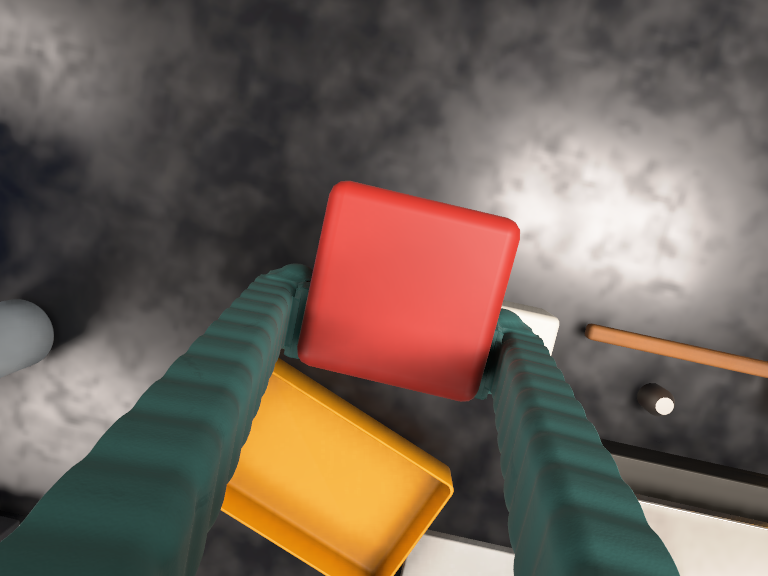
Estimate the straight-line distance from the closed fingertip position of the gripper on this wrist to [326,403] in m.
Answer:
0.19

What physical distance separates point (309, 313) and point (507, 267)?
93 millimetres

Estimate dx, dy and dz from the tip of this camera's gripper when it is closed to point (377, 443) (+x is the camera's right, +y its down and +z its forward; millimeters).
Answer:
(-12, 127, 205)

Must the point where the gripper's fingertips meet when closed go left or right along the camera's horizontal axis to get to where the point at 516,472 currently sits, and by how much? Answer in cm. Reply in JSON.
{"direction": "right", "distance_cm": 3.4}

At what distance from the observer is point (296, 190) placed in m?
0.48

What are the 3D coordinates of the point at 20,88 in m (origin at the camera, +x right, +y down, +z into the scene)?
(-0.332, -0.182, 0.479)

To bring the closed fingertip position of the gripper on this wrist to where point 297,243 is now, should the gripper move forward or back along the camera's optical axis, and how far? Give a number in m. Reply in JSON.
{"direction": "forward", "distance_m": 0.185}

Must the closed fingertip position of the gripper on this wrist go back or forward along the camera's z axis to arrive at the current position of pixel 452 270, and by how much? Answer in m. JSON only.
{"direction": "back", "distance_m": 0.066}

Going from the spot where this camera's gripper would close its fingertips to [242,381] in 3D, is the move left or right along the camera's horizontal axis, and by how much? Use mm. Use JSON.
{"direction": "left", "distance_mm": 44}

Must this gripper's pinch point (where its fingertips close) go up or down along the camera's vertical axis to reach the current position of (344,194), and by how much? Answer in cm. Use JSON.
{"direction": "up", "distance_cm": 6.5}

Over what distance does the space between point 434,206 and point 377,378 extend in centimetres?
8.4

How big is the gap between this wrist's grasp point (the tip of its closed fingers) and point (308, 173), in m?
0.23

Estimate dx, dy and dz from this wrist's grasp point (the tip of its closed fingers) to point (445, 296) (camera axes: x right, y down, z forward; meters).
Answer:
(0.022, -0.020, -0.064)

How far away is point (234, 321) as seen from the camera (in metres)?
0.19

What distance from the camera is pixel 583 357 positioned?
491 mm

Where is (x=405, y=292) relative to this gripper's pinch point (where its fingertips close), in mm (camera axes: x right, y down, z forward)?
(4, -21, -63)

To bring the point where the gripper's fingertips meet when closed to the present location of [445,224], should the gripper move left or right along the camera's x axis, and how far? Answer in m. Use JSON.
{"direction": "right", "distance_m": 0.022}

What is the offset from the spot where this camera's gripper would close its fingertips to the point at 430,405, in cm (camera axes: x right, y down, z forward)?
(3.9, 8.9, 20.1)

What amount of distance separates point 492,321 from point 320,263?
83 millimetres

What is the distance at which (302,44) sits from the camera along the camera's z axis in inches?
18.25
